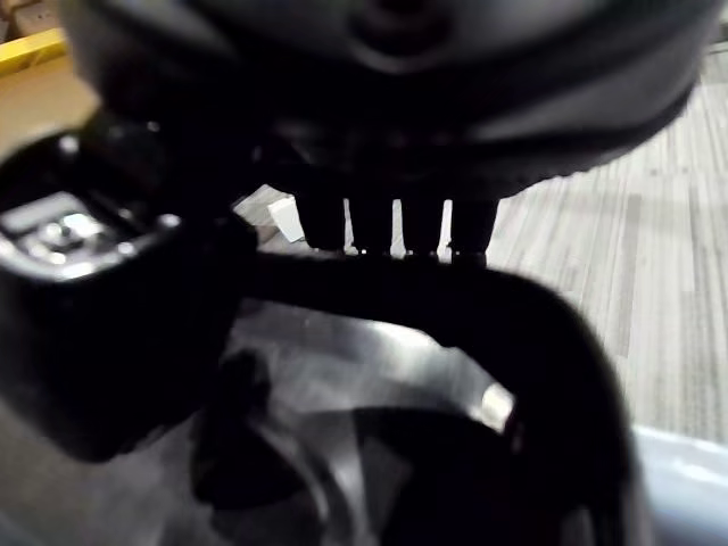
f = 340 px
Question: Please tell me the depth of the spot at (631, 32) as seen from the camera. Use meters. A rough figure will do. Return JSON.
Answer: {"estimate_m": 0.04}

Question: For this image, determine the depth of the spot at (412, 367). Use meters. A rough figure will do. Return JSON.
Answer: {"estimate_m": 0.08}

Question: distance camera the spot at (323, 504)
Use meters. A rough figure will do. Return JSON.
Answer: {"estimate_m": 0.06}

Question: What depth would a depth sensor at the camera report for the spot at (370, 395) in meters? A rough figure will do. Return JSON.
Answer: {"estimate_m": 0.08}

Question: Depth of the spot at (225, 514) from the viewer in meters? A rough figure will do. Return JSON.
Answer: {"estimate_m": 0.06}

Question: How far from the camera would you say the spot at (355, 415) is in meters? A rough figure will do. Return JSON.
Answer: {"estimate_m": 0.07}

